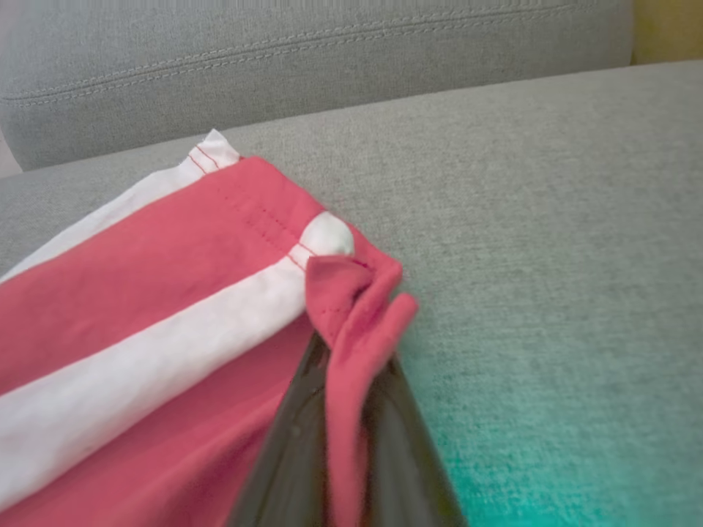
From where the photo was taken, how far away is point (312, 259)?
0.318ft

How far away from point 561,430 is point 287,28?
289mm

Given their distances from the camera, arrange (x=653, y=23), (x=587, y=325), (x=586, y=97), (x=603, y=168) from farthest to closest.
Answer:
(x=653, y=23) → (x=586, y=97) → (x=603, y=168) → (x=587, y=325)

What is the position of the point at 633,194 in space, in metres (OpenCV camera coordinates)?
(0.093, -0.023, 0.121)

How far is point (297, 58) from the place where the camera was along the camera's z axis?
0.877 feet

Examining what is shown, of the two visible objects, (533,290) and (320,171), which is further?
(320,171)

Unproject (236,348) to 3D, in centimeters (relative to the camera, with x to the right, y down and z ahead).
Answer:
(-3.1, 2.3, 9.6)

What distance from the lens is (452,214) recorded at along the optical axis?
12.4 cm

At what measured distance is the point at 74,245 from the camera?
12.7 cm

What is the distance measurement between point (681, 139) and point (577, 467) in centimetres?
12.8

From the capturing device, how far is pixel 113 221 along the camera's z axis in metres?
0.135

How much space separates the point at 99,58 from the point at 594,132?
0.332 m

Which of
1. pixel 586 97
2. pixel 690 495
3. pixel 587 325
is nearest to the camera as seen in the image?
pixel 690 495

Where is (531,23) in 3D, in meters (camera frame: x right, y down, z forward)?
(0.123, -0.165, 0.258)

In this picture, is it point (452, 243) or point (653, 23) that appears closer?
point (452, 243)

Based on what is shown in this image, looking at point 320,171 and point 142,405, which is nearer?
point 142,405

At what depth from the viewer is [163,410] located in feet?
0.314

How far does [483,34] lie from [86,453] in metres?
0.313

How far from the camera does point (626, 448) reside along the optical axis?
80 millimetres

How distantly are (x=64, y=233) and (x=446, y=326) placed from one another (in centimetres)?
14.3

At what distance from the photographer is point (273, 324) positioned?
0.099m

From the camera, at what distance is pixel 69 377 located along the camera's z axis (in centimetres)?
9.3

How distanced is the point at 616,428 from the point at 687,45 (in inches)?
14.62
